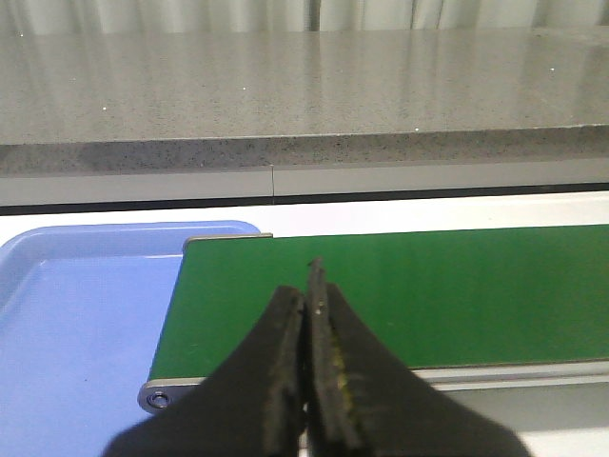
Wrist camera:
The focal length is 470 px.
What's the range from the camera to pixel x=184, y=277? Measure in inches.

14.4 in

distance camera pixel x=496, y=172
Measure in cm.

58.3 cm

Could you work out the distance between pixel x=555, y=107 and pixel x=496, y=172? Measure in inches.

5.7 in

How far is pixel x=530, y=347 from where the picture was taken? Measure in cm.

30.6 cm

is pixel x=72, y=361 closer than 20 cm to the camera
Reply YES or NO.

NO

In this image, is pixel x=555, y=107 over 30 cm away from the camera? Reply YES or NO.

YES

